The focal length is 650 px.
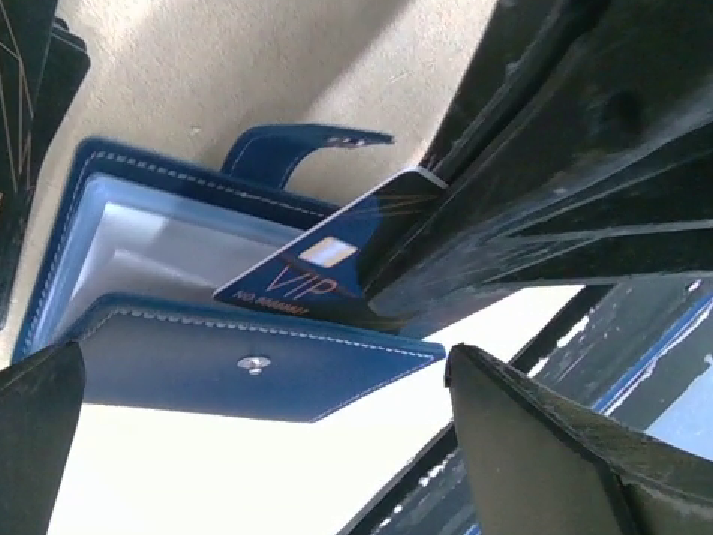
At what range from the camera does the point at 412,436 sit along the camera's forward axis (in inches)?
11.76

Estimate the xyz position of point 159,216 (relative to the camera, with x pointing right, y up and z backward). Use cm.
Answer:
(-5.4, 1.4, -17.1)

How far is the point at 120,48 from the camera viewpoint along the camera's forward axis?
0.161 metres

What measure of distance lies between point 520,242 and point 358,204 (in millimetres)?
34

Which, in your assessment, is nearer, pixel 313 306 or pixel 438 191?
pixel 438 191

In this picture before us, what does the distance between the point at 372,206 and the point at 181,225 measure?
0.065 meters

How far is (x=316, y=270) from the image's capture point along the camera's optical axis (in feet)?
0.488

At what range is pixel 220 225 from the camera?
0.179m

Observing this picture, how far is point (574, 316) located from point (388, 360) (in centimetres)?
15.5

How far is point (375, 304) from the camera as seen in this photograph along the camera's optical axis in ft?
0.516

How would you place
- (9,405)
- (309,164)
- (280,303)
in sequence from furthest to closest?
1. (309,164)
2. (280,303)
3. (9,405)

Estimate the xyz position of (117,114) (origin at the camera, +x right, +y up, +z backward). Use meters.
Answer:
(-0.065, 0.041, -0.168)

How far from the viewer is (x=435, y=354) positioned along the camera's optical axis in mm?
188

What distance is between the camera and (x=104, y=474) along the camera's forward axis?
0.736 feet

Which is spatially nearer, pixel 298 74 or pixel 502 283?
pixel 502 283

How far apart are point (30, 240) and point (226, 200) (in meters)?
0.056

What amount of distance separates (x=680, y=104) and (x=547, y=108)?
0.081 feet

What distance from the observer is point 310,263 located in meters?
0.146

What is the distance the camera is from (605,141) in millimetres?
97

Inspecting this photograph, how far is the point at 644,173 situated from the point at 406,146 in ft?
0.343

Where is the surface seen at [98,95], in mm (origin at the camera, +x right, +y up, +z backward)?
(-68, 46, -163)

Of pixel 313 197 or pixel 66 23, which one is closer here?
pixel 66 23

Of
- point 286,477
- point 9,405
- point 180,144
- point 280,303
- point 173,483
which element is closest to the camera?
point 9,405
